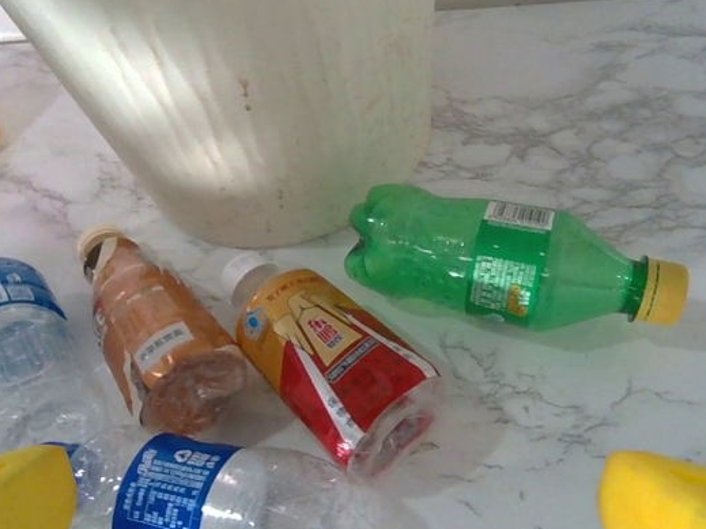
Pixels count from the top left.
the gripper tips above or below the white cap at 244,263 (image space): Below
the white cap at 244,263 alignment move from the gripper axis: Left 5.1 centimeters, down 4.6 centimeters
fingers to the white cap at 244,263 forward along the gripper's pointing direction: 19.7 centimeters
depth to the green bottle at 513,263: 24.4 centimeters
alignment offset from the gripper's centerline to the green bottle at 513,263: Right 8.0 centimeters, down 2.7 centimeters
